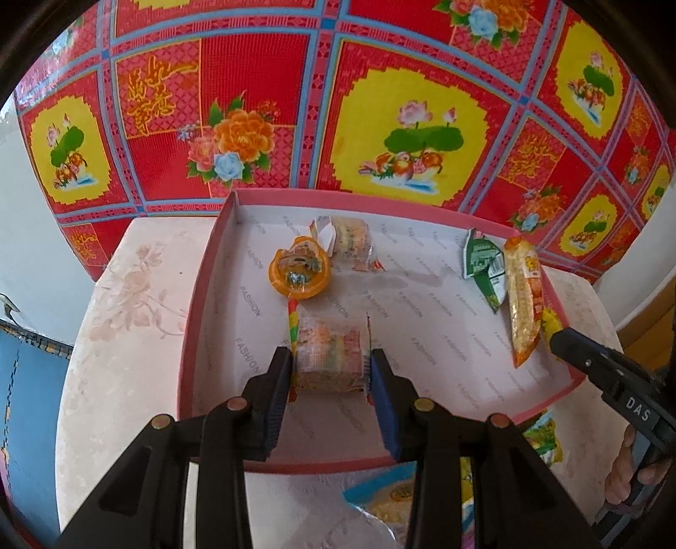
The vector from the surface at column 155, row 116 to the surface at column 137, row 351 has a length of 154mm.
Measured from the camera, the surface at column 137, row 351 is 119mm away.
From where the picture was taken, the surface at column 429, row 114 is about 136mm away.
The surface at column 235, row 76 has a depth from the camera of 109mm.
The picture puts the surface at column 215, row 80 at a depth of 108mm.
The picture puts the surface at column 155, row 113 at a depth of 115mm.
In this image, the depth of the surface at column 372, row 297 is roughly 170mm.
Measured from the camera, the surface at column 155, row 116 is 117mm away.
